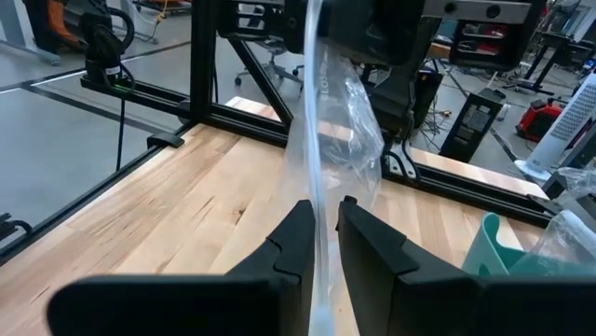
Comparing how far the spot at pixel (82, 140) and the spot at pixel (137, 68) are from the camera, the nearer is the spot at pixel (82, 140).
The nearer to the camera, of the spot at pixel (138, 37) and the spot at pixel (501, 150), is the spot at pixel (501, 150).
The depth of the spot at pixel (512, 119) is 3.6 metres.
